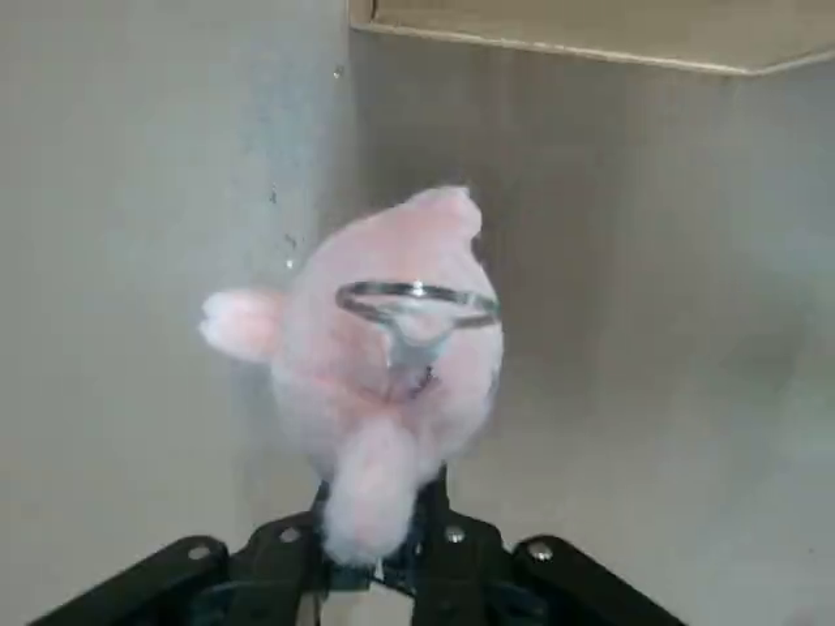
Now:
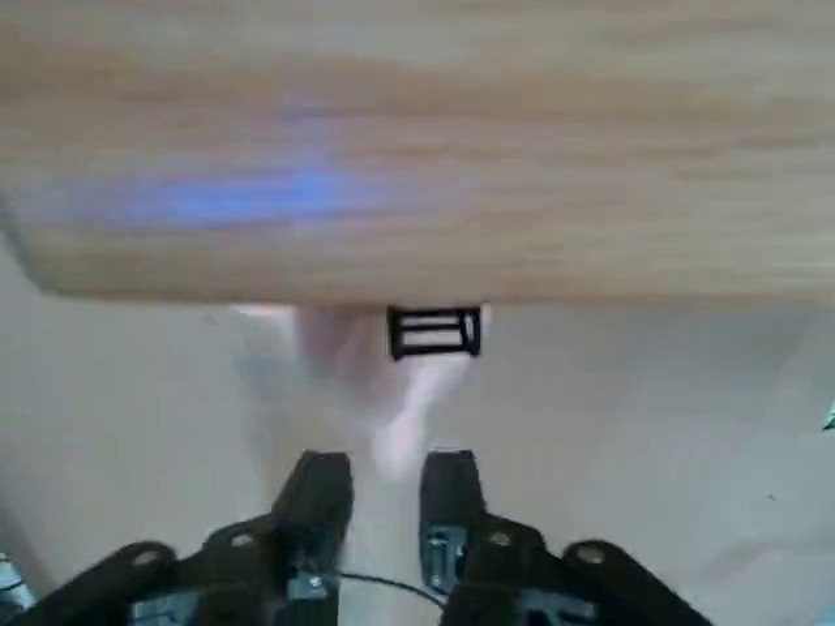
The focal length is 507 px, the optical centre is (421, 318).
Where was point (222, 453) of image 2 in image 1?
[206, 499]
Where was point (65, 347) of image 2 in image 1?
[48, 356]
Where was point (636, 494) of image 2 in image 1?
[669, 548]
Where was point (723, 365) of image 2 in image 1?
[735, 379]
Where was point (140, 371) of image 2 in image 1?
[128, 386]
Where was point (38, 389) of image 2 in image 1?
[2, 412]
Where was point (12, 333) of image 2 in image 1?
out of view
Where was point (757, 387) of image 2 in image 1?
[771, 405]
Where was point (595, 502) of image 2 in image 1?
[626, 561]
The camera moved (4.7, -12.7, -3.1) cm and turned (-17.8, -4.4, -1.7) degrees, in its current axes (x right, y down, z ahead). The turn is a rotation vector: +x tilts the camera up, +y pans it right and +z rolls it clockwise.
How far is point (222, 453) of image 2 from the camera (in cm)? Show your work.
Match in image 1: (206, 499)
Lens distortion: small
Without the rotation = (206, 499) rotated by (17.8, 4.4, 1.7) degrees = (259, 326)
Parallax in y = 326 - 453 = -127 px
Pixels from centre = 326 - 318 = 8 px
Depth = (focal length × move down - pixels from centre × move ahead) / parallax = (507 × (-12.7) - 8 × (-3.1)) / (-127) = (-6438.9 - (-24.8)) / (-127) = -6414.1 / (-127) = 50.5 cm
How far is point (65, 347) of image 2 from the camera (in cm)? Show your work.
Match in image 1: (48, 356)
Lens distortion: small
Without the rotation = (48, 356) rotated by (17.8, 4.4, 1.7) degrees = (97, 188)
Parallax in y = 188 - 347 = -159 px
Pixels from centre = 188 - 318 = -130 px
Depth = (focal length × move down - pixels from centre × move ahead) / parallax = (507 × (-12.7) - (-130) × (-3.1)) / (-159) = (-6438.9 - 403) / (-159) = -6841.9 / (-159) = 43.0 cm
